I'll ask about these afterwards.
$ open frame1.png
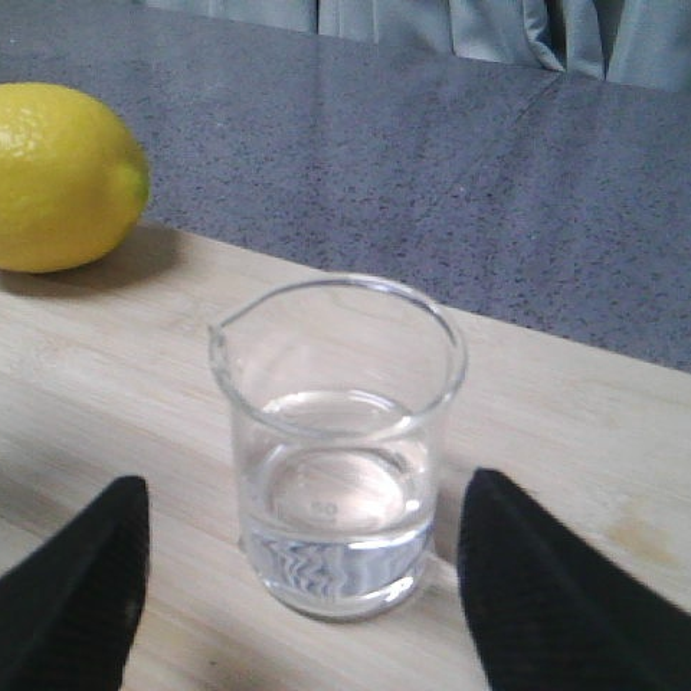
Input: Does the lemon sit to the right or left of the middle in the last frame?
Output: left
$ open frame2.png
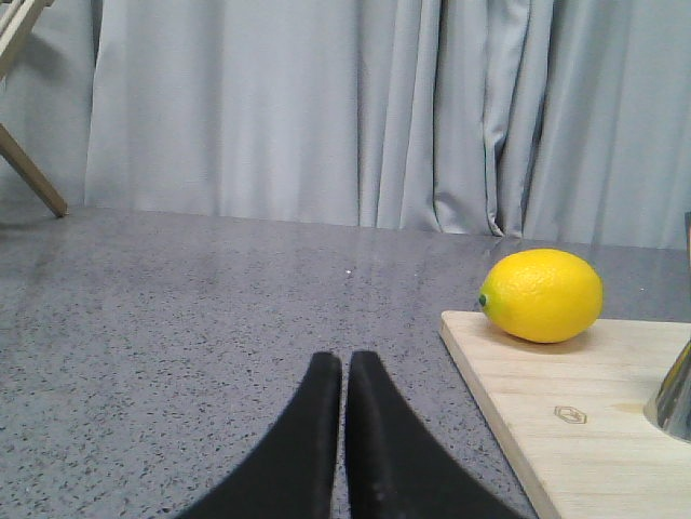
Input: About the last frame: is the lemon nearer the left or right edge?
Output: right
